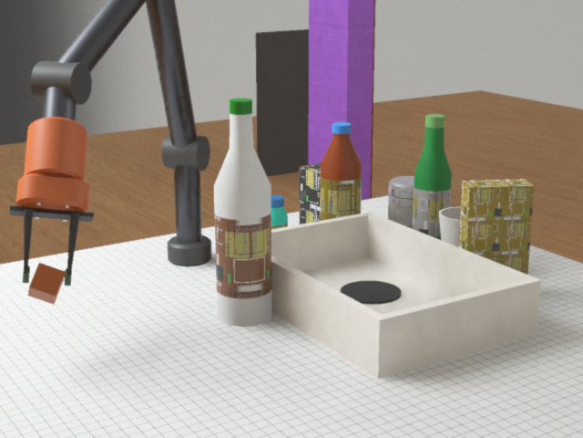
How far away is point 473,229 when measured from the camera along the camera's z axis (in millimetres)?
1371

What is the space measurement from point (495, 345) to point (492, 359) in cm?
4.5

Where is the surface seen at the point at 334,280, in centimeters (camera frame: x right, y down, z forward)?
(6.6, 9.3, 147.0)

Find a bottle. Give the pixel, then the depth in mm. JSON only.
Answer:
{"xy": [242, 227], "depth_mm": 1267}

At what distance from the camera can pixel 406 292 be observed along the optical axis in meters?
1.421

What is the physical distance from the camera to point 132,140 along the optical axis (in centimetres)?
578.9

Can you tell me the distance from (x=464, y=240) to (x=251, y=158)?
343mm

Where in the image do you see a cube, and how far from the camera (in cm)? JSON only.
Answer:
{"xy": [46, 283], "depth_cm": 115.4}

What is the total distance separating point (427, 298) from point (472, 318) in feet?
0.619

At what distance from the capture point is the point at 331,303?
1.217 metres

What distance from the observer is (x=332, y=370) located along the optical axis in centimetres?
117.5

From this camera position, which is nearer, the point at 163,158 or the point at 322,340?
the point at 322,340

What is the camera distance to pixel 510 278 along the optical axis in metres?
1.290

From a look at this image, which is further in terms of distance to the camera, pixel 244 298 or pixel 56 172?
pixel 244 298

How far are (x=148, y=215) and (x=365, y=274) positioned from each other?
9.324ft

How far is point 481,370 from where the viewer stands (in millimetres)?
1171

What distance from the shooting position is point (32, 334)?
1.283 meters

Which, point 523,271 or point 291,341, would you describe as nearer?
point 291,341

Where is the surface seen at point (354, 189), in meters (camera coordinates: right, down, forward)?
(0.103, -0.048, 1.566)
